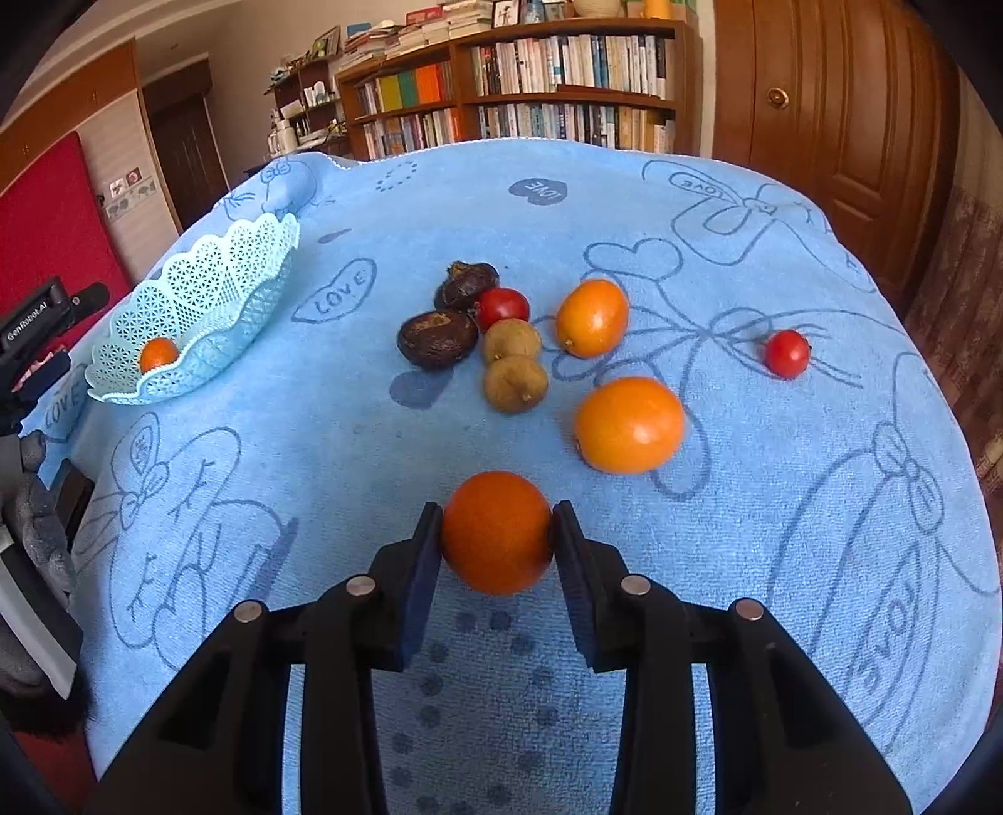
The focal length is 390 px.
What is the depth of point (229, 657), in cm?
4.9
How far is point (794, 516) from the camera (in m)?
0.12
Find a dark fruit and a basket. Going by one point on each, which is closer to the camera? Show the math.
Dark fruit: at (433, 340), depth ≈ 18.6 cm
Basket: at (210, 298), depth ≈ 28.3 cm
Comparison: 18.6 < 28.3
Answer: dark fruit
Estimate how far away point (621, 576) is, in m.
0.08
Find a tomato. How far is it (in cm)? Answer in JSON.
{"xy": [788, 352], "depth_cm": 16.3}
